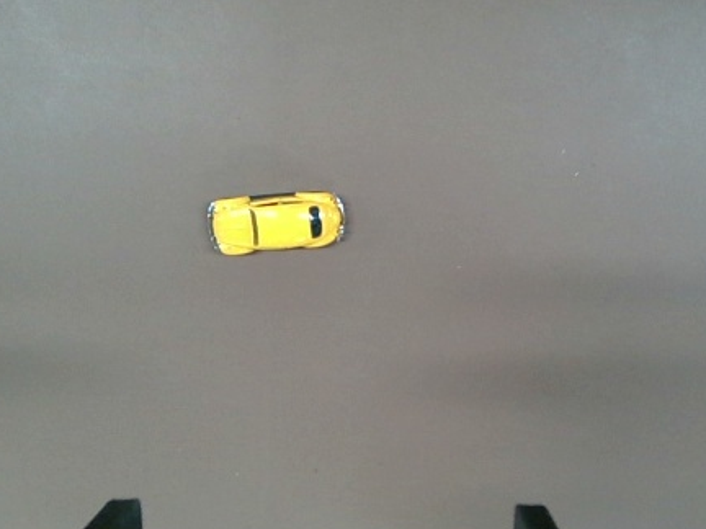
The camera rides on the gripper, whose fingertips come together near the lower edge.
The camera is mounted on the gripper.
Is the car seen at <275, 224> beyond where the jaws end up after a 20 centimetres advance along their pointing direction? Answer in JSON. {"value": true}
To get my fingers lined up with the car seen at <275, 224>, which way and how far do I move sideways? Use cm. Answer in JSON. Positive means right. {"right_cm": -6.5}
